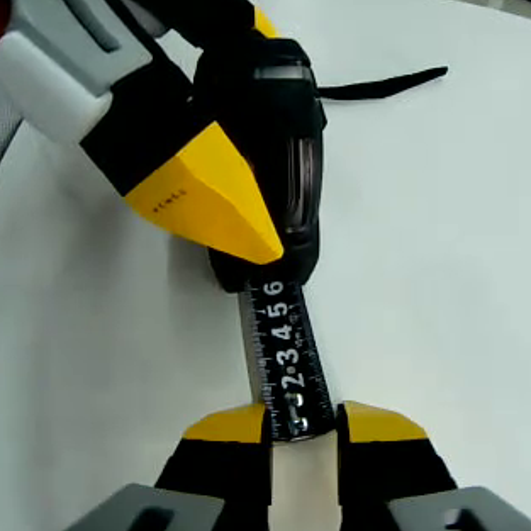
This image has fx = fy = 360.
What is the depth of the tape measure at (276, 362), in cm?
13.6
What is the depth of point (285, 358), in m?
0.127
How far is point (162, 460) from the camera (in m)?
0.110
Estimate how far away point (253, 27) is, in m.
0.139
